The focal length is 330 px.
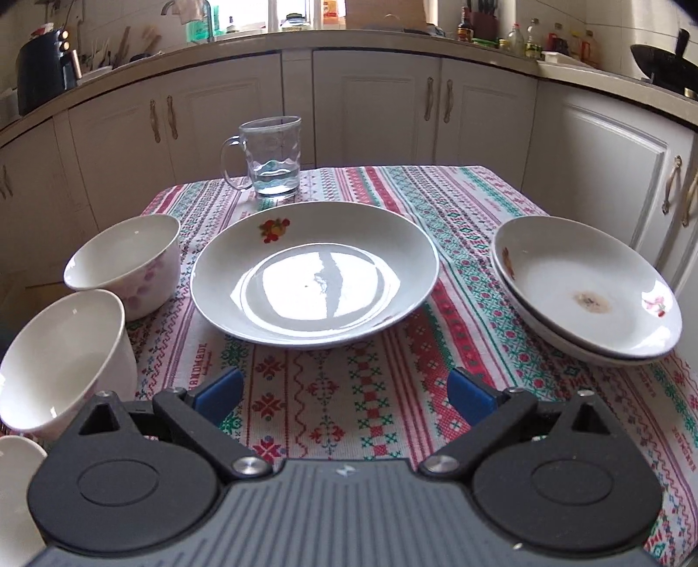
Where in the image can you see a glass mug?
(273, 157)

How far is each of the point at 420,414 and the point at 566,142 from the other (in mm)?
1002

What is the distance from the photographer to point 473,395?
111 millimetres

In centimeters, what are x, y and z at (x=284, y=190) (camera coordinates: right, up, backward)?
(-7.8, 12.9, -38.7)

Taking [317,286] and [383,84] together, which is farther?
[383,84]

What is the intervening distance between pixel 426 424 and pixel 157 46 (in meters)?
1.58

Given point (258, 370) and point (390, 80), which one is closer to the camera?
point (258, 370)

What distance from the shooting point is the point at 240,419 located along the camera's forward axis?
0.16 metres

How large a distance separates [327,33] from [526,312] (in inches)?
33.45

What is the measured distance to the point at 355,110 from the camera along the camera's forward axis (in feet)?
2.74

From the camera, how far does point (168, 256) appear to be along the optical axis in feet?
0.68

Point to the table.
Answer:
(392, 406)

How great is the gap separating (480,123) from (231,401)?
3.534ft

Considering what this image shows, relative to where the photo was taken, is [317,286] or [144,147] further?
[144,147]

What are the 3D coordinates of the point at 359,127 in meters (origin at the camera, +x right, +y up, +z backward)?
(0.039, 0.492, -0.870)

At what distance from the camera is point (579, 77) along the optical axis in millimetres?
555

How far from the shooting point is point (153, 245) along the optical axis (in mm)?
250

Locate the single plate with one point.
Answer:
(313, 272)

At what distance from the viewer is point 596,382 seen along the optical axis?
0.16 meters

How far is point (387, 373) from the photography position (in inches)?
7.27

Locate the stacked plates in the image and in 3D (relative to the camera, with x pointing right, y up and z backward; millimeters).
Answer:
(585,288), at (214, 5, -234)
